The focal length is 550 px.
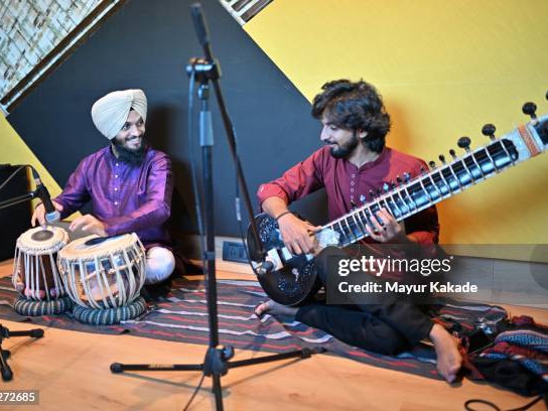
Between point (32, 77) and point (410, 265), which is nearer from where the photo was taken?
point (410, 265)

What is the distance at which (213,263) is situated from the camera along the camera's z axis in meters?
1.71

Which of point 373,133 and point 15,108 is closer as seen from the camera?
point 373,133

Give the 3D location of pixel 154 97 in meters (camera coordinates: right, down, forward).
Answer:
(-0.77, -0.70, 3.57)

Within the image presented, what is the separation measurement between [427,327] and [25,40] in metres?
3.31

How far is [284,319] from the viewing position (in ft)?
9.11

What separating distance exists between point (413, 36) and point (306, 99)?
67cm

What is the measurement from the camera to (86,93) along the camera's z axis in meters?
3.74

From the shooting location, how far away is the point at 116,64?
3.62m

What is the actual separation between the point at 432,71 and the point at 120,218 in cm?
182

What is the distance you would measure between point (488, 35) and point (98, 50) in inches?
95.1

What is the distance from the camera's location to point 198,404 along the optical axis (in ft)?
6.74

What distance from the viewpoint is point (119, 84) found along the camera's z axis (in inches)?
143

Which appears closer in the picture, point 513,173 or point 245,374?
point 245,374

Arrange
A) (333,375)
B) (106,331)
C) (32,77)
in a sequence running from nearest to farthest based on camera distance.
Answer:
(333,375), (106,331), (32,77)

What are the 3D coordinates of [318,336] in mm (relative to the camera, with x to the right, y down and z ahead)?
(210, 615, 2583)

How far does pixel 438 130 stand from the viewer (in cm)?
291

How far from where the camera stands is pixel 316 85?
10.3ft

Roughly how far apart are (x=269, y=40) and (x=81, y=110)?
146cm

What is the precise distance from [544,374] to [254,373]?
112 centimetres

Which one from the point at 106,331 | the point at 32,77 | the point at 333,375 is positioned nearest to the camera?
the point at 333,375

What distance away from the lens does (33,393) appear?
7.08 ft

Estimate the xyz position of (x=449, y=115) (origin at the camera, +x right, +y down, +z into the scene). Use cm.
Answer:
(91, -47, 288)
